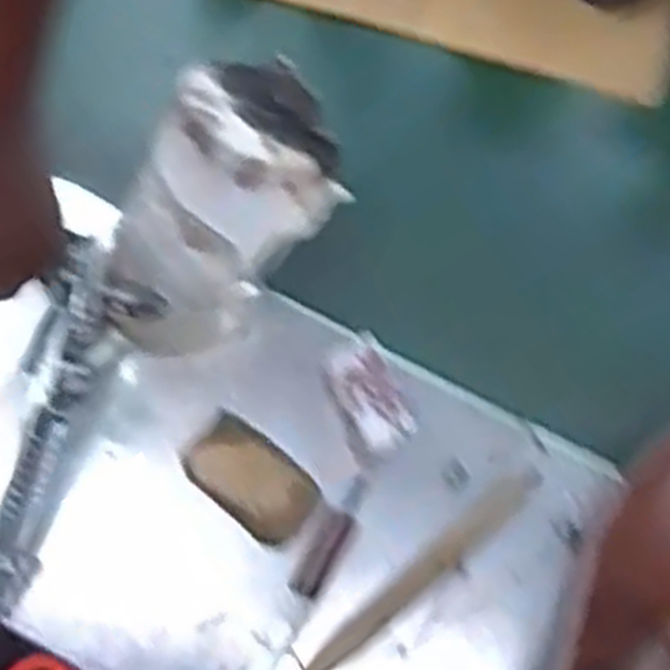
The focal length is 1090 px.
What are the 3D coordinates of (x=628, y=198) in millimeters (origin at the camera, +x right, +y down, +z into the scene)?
(216, -101, 828)

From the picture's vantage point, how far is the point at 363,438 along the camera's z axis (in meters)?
0.564

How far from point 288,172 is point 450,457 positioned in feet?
0.639

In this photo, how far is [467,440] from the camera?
0.603m

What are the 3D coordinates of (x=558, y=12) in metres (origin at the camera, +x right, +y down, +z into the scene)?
(0.139, -0.201, 0.697)

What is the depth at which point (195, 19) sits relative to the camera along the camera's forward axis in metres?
0.722

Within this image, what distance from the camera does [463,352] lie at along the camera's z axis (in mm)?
912

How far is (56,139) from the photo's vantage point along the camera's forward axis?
0.749 meters

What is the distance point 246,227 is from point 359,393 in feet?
0.355

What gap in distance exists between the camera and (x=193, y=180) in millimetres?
502

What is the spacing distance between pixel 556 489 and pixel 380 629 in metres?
0.121

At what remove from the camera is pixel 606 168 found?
822 mm

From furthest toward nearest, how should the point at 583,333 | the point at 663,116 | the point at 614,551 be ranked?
the point at 583,333 → the point at 663,116 → the point at 614,551

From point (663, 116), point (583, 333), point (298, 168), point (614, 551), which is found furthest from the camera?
point (583, 333)

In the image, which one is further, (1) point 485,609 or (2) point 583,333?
(2) point 583,333

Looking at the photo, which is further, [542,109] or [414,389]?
[542,109]

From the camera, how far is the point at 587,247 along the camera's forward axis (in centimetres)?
85.4

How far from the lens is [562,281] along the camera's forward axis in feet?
2.860

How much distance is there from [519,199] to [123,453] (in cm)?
39.6

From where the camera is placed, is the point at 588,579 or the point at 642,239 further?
the point at 642,239

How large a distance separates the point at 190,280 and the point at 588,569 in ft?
0.822

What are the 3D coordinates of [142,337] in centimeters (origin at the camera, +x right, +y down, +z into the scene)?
(-10.4, 0.1, 58.2)

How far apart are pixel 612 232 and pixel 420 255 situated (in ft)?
0.483
